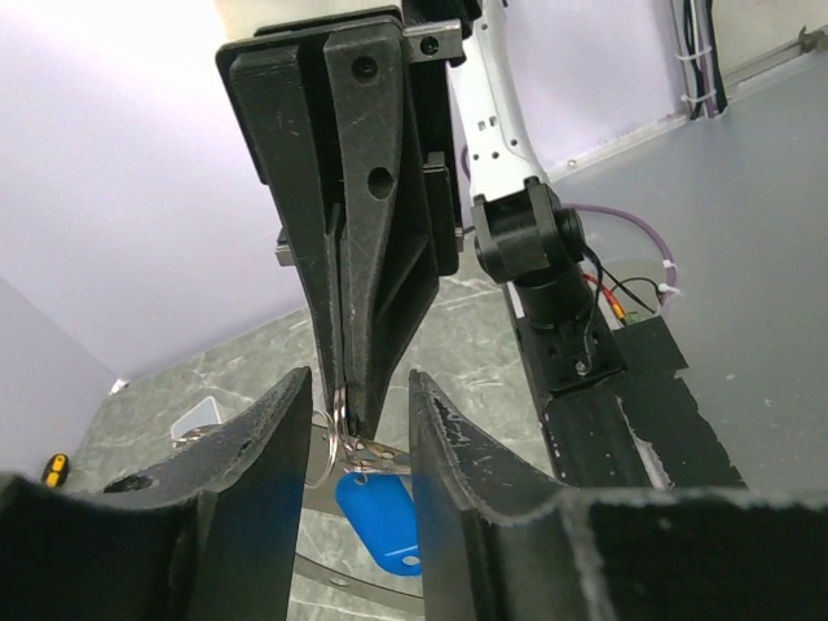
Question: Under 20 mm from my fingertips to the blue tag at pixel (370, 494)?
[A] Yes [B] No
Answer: [B]

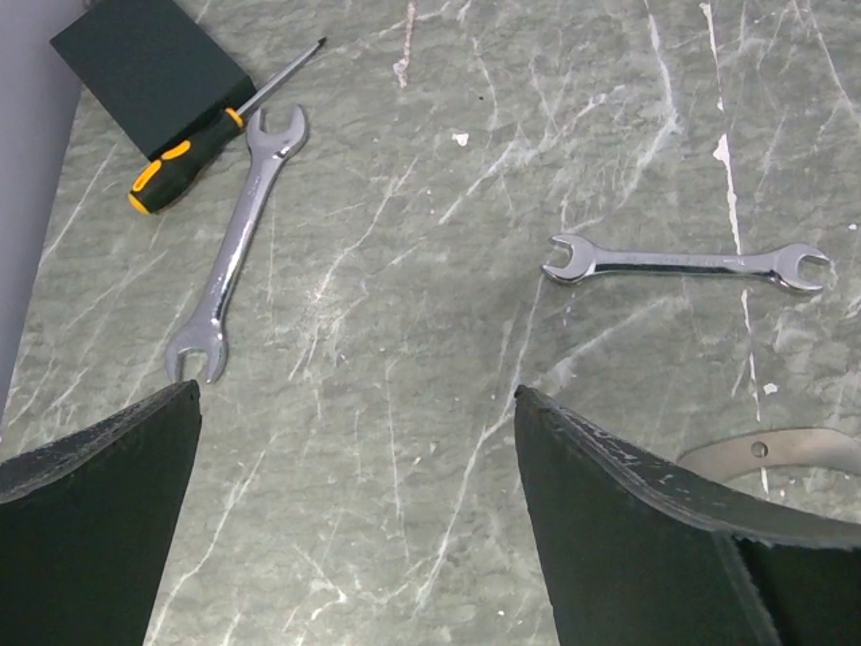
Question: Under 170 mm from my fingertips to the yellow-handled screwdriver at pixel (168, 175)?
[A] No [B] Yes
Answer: [A]

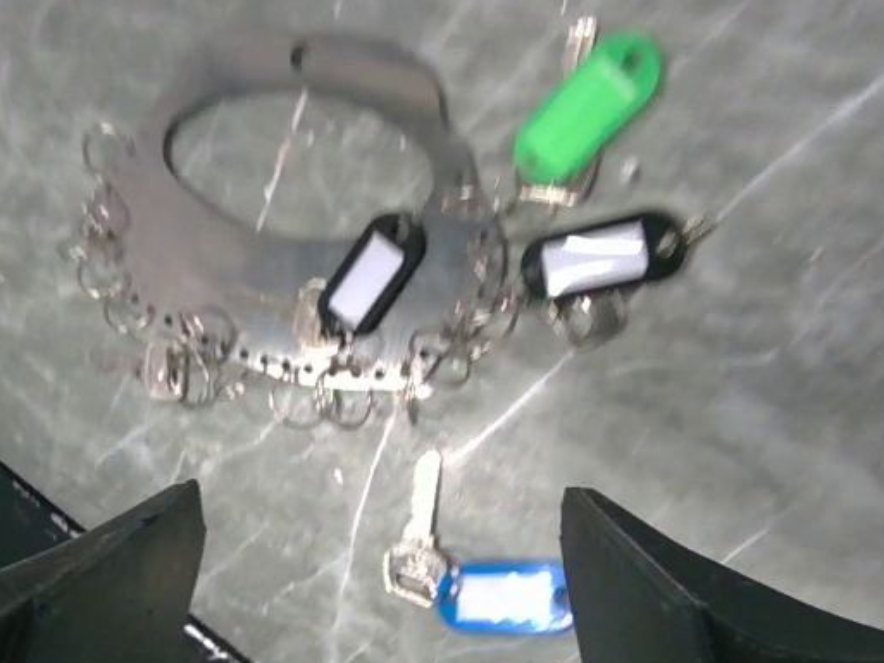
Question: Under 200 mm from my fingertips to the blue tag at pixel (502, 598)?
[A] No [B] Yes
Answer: [B]

